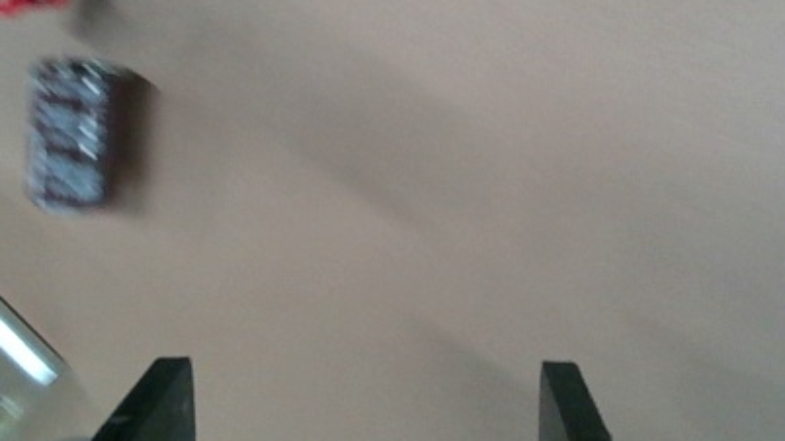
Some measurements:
Question: left/right distance from the fingertips to the small dark component at pixel column 79, row 96
Give it in m. Answer in JSON. Count right as positive.
Answer: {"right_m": -0.097}

Question: what's the forward distance to the small dark component at pixel column 79, row 96 from the fingertips along the gripper's axis
Give it in m. Answer in JSON.
Answer: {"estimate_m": 0.083}

